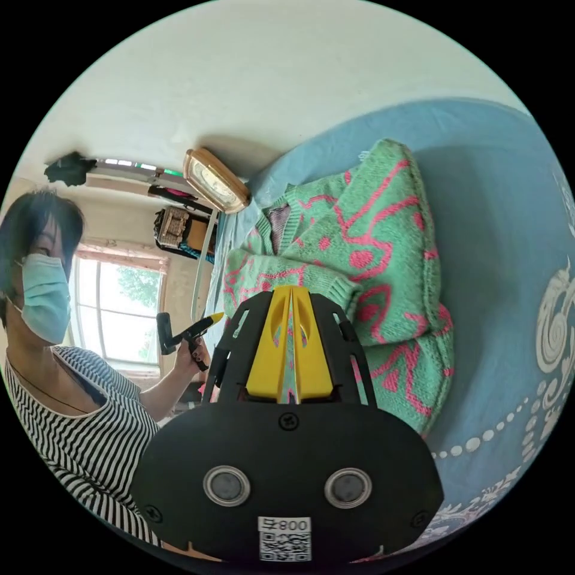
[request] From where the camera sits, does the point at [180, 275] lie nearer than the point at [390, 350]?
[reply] nope
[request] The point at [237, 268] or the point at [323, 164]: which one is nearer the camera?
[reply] point at [323, 164]
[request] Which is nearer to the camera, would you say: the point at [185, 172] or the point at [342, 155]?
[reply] point at [342, 155]
